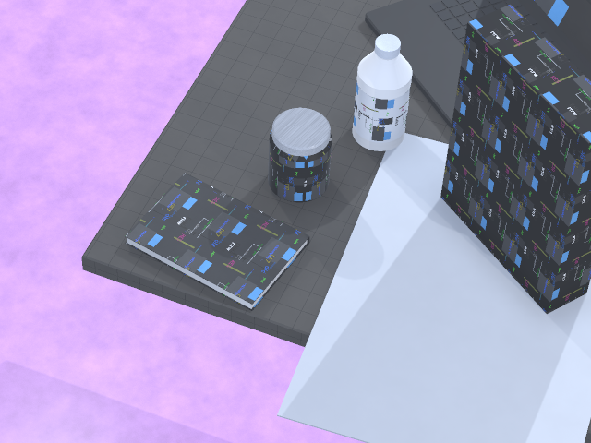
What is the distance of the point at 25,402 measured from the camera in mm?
2607

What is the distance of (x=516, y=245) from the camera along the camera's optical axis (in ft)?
6.19

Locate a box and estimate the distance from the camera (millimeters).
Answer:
(524, 156), 1793 millimeters

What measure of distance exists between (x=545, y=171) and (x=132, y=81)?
4.738 ft

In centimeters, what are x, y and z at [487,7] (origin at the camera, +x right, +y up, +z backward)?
(25.4, 28.4, -220.4)

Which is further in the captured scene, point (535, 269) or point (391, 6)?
point (391, 6)

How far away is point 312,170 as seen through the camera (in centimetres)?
194.2

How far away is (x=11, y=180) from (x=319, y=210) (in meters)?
1.07

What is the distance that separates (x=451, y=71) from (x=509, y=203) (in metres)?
0.32

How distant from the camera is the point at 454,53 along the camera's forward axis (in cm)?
214.7

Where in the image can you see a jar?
(299,155)

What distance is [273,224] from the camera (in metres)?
1.95

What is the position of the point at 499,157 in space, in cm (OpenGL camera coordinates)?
(22.5, 7.1, -184.0)

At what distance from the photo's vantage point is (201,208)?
1960 millimetres

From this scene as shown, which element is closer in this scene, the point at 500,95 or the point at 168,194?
the point at 500,95

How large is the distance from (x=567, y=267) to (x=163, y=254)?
45.8 centimetres

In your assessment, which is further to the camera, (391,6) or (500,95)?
(391,6)

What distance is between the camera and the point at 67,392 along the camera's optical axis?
2623 millimetres

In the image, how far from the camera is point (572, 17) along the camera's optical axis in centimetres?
215.1
